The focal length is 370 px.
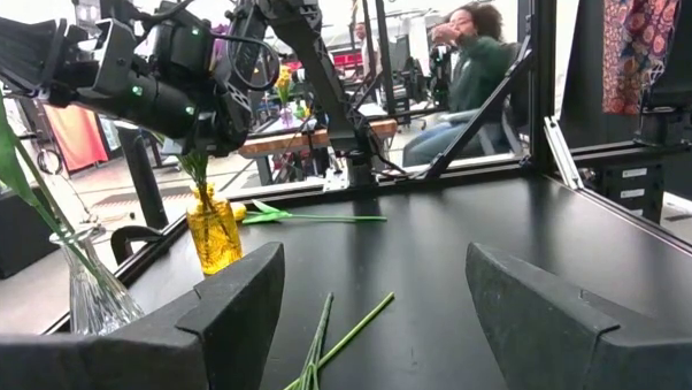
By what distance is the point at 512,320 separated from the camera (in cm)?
8.3

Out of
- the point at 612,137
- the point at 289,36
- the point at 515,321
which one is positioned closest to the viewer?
the point at 515,321

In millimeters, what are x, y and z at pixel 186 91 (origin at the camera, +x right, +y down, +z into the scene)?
(-174, -114, 407)

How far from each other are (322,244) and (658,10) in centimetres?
281.1

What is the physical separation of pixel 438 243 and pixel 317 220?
0.776ft

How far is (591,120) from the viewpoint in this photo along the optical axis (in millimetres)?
2871

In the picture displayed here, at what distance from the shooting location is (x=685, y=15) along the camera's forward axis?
66.2cm

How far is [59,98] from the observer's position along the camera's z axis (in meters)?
0.302

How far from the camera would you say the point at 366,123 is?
73.8 centimetres

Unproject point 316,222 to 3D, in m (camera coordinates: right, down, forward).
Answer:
(-0.052, 0.049, 0.666)

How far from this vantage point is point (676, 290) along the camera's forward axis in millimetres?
360

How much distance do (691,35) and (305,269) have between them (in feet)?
2.632

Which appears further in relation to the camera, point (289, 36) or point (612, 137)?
point (612, 137)

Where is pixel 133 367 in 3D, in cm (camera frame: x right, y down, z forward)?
(-2.4, 1.9, 4.1)

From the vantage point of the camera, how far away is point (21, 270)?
2.827 metres

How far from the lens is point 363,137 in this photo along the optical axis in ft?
2.392

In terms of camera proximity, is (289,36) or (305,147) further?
(305,147)

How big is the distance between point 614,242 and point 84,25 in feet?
2.016

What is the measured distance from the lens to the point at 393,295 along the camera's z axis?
0.425 m

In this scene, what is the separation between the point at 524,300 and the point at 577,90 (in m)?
3.534

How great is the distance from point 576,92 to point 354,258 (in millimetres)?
3226

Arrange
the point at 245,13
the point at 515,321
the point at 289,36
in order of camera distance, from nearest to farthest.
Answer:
the point at 515,321
the point at 245,13
the point at 289,36

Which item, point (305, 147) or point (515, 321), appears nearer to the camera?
point (515, 321)
